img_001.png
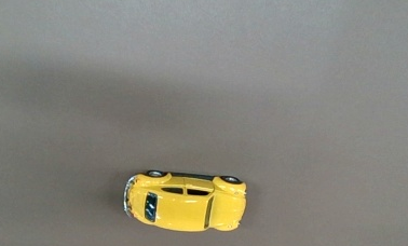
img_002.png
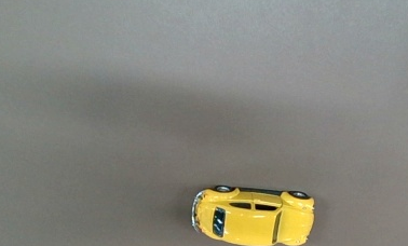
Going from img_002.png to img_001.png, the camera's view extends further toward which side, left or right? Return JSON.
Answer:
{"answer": "right"}
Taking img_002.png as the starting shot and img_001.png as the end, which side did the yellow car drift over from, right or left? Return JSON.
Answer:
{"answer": "right"}
